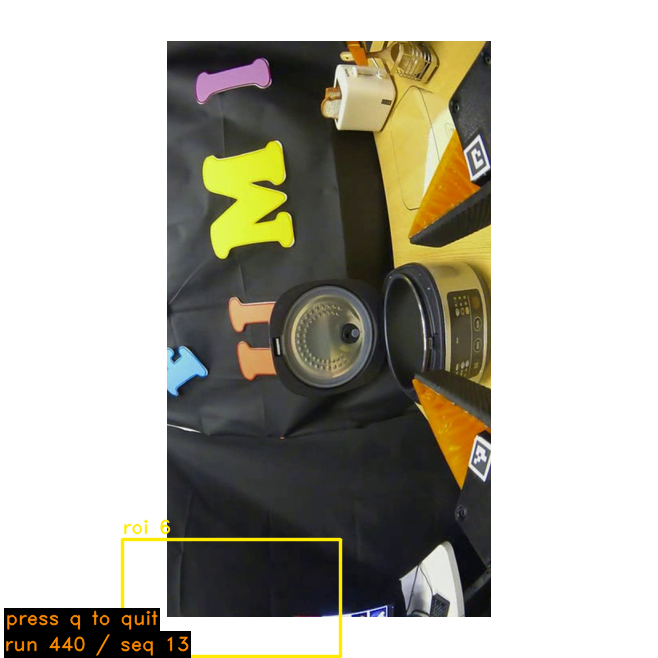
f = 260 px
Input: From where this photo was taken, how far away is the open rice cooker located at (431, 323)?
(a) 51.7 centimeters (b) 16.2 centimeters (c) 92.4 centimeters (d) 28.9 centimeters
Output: d
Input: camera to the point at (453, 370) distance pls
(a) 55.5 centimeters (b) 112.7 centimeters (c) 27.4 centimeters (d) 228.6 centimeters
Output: c
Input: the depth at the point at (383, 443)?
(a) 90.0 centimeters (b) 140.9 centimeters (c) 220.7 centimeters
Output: a
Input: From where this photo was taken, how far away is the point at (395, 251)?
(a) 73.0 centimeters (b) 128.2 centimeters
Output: a
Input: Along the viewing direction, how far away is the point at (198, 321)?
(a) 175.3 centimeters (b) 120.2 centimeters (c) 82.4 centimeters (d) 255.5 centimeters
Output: c
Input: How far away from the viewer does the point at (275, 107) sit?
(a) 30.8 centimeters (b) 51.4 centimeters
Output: b
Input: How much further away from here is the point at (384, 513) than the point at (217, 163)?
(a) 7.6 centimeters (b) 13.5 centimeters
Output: b
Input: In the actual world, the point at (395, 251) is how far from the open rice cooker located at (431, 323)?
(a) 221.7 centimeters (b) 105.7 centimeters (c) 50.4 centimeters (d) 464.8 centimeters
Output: c
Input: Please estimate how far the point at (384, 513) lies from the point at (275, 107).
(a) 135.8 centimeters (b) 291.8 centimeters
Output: a
